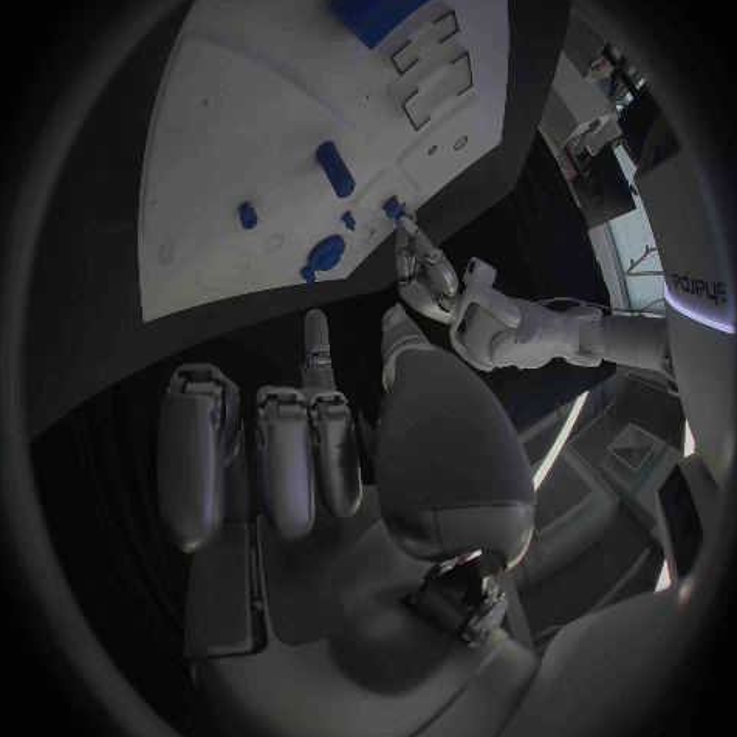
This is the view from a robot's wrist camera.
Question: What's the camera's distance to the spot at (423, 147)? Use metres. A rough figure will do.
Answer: 0.18 metres

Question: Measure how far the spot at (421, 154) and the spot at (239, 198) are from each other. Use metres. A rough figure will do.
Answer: 0.20 metres

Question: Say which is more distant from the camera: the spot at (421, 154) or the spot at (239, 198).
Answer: The spot at (421, 154)

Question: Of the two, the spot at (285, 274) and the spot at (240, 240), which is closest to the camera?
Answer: The spot at (240, 240)

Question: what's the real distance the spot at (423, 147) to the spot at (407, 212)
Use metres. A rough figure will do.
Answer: 0.15 metres

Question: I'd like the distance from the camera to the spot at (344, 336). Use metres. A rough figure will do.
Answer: 0.83 metres

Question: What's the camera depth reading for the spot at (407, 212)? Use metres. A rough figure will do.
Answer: 0.33 metres

